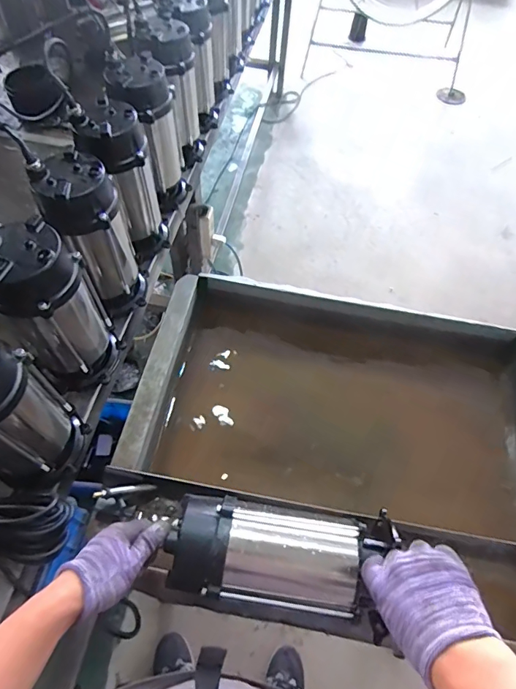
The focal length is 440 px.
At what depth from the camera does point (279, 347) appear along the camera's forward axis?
99.6 centimetres

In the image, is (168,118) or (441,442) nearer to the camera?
(168,118)

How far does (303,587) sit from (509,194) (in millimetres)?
2506

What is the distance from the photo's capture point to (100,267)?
792mm

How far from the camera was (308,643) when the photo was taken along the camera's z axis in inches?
50.71

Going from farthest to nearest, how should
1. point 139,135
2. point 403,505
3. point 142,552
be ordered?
point 403,505 > point 139,135 > point 142,552

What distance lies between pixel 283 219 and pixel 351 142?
0.858 metres

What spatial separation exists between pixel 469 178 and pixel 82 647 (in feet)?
8.546

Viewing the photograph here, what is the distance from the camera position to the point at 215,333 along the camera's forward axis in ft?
3.150

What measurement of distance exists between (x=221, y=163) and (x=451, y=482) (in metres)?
2.044

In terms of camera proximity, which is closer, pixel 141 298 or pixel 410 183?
pixel 141 298

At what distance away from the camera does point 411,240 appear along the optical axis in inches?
85.38

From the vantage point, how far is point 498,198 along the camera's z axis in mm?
2327

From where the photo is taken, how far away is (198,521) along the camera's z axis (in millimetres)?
559

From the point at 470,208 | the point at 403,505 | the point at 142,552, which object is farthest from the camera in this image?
the point at 470,208

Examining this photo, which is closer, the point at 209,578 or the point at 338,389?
the point at 209,578

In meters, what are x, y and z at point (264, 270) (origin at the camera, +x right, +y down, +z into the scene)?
(0.028, -0.329, 1.976)

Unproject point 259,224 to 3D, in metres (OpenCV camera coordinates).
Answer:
(0.009, -0.597, 2.202)

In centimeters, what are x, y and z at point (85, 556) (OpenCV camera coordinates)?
(-19.4, 23.9, 49.6)

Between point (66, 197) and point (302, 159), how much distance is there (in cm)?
204.2

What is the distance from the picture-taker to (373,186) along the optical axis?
2411 mm

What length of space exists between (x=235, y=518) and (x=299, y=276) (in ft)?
4.968

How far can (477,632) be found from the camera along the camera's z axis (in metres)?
0.368
